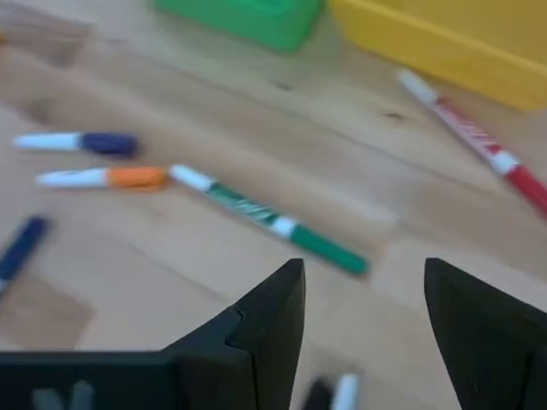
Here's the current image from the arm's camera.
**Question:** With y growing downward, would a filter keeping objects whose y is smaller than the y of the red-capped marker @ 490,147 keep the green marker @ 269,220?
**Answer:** No.

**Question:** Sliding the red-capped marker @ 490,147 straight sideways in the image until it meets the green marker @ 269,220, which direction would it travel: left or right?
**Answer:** Left.

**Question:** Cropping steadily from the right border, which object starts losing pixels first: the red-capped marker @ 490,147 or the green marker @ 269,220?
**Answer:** The red-capped marker.

